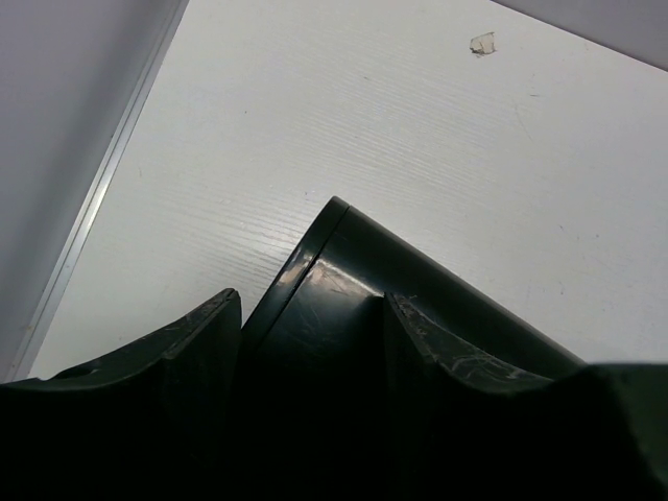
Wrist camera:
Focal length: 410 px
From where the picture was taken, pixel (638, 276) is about 38 cm away.
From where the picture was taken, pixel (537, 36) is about 40 cm away.
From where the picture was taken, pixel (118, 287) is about 32 cm away.
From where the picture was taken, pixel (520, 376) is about 7 cm away.
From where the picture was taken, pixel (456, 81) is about 38 cm away.
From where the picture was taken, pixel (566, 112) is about 39 cm away.
